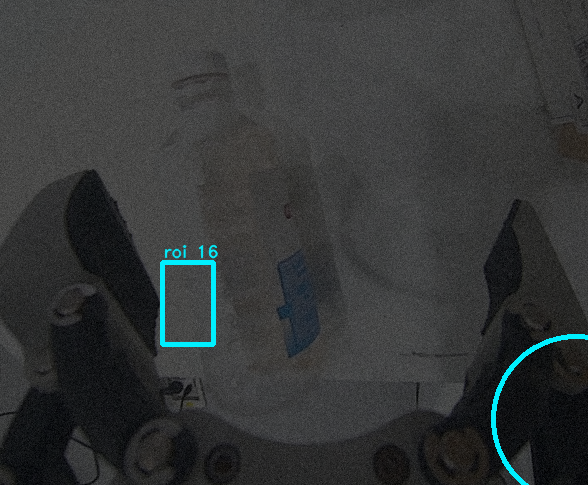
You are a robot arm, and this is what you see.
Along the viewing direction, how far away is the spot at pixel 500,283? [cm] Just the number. 10.6
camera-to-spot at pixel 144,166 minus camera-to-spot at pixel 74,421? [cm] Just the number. 18.5
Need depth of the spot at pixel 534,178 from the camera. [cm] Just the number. 19.0
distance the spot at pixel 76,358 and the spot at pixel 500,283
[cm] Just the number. 10.0
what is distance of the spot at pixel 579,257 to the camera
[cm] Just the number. 19.5
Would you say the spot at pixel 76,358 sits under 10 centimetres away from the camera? yep
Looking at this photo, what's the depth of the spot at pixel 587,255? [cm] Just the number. 19.3
